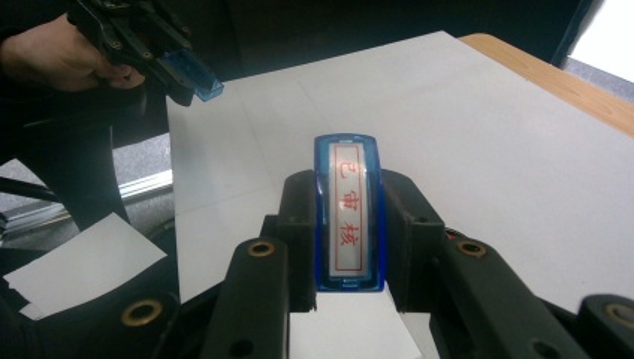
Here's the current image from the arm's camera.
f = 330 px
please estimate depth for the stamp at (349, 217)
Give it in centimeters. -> 9.2
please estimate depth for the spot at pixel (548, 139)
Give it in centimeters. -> 37.2
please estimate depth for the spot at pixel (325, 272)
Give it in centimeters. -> 9.1
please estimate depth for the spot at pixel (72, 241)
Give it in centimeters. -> 32.9
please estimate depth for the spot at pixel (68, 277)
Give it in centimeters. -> 30.2
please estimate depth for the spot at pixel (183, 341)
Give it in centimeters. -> 6.0
